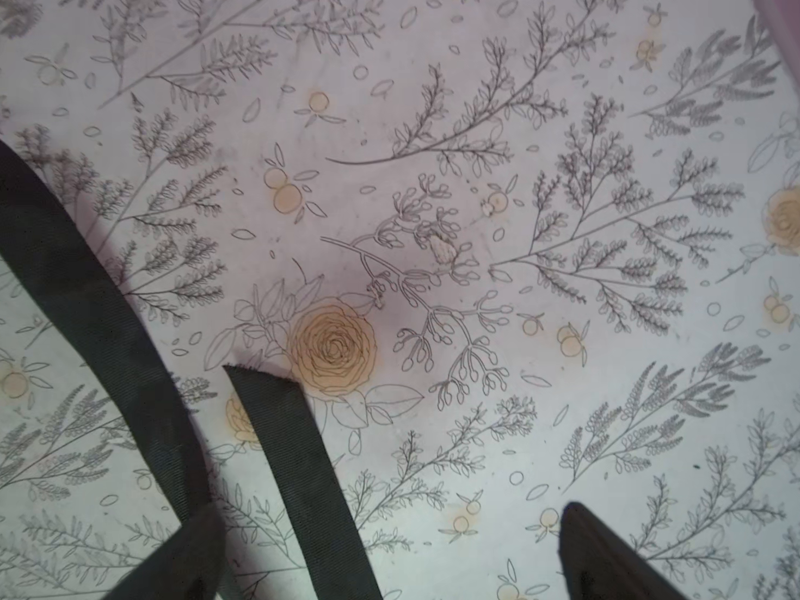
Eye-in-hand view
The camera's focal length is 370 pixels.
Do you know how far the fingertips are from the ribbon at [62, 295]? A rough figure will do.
approx. 6 inches
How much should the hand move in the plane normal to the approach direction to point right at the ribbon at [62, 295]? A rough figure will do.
left 5 inches / up 1 inch
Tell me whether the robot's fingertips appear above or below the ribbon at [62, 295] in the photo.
below
